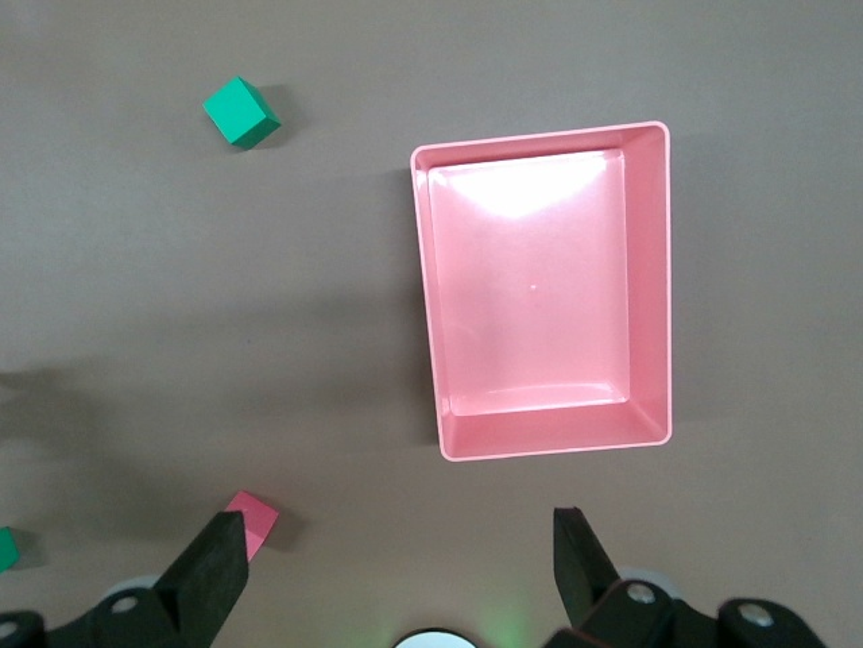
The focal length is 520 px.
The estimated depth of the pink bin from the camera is 595 mm.
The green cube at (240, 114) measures 54 mm across.
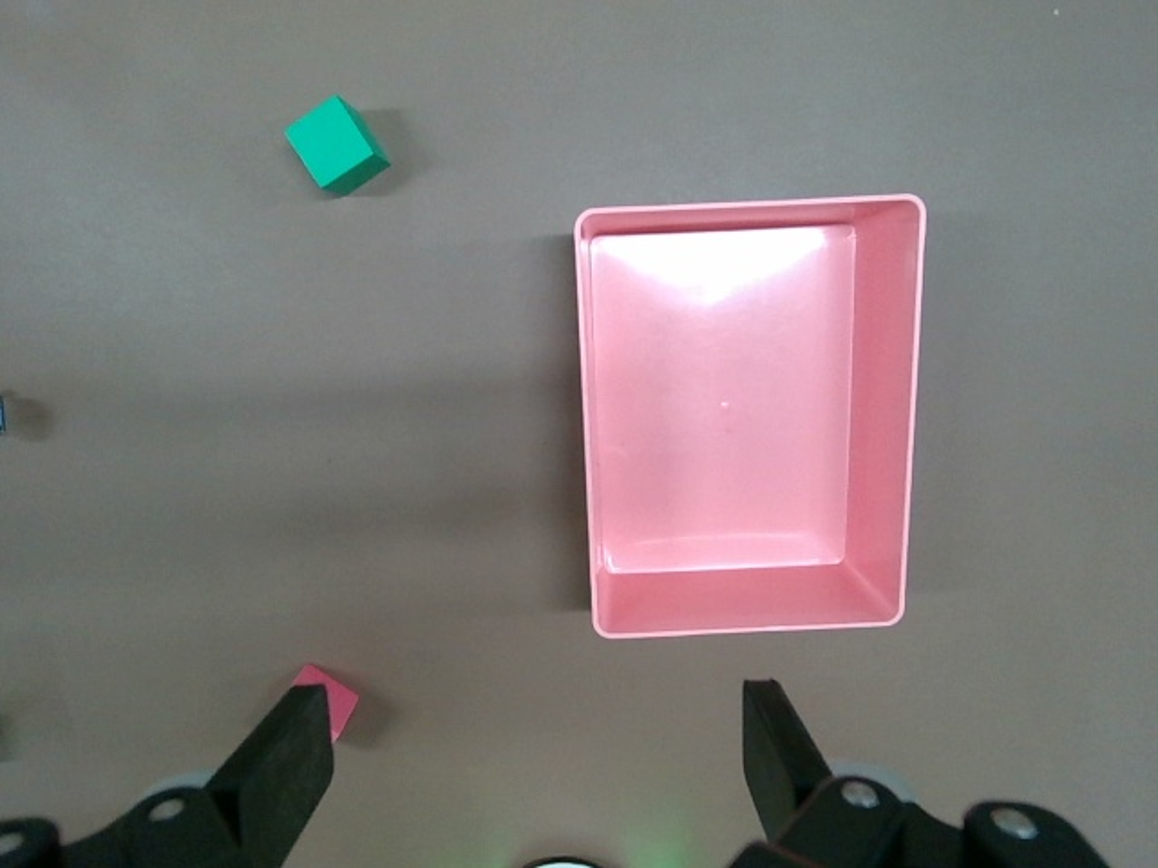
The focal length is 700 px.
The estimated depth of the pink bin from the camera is 591 mm.
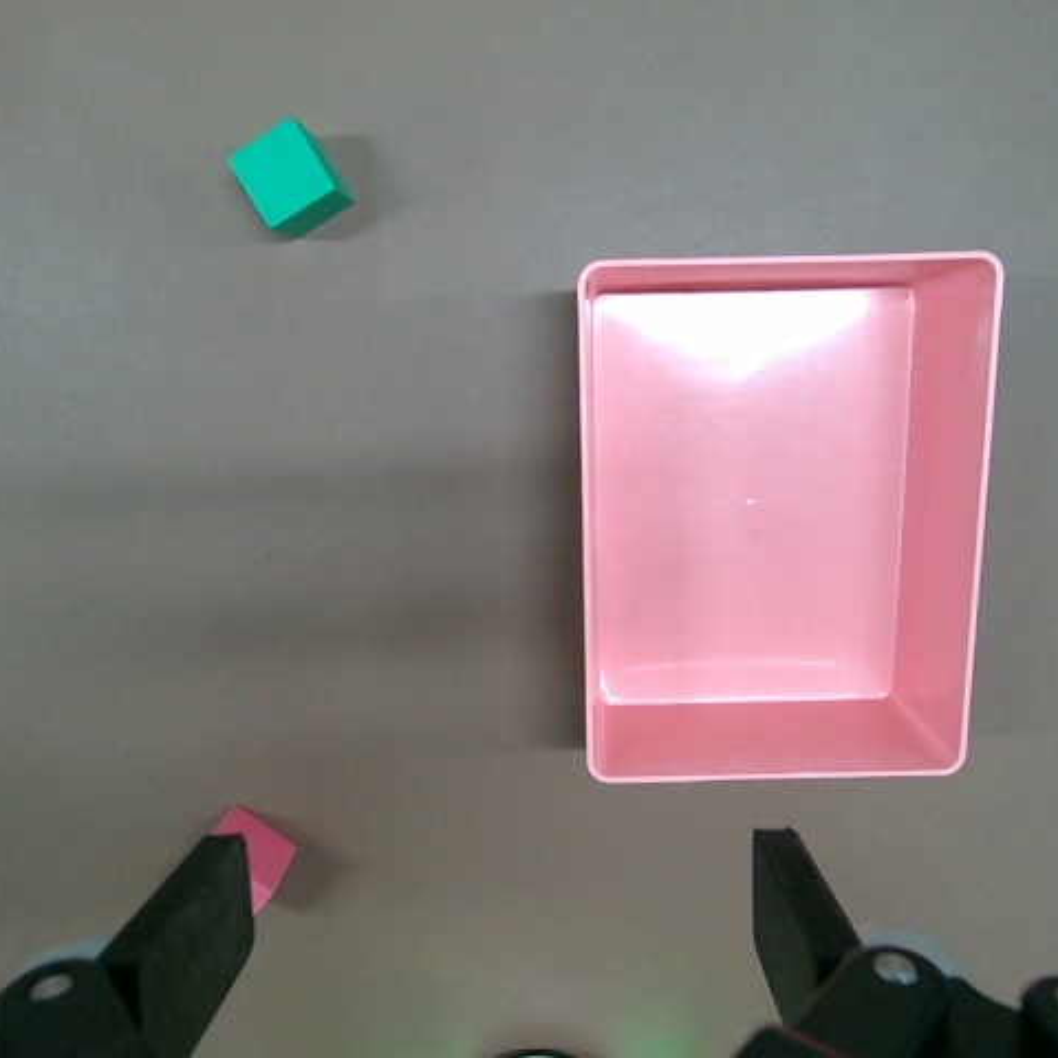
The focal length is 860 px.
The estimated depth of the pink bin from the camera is 593 mm.
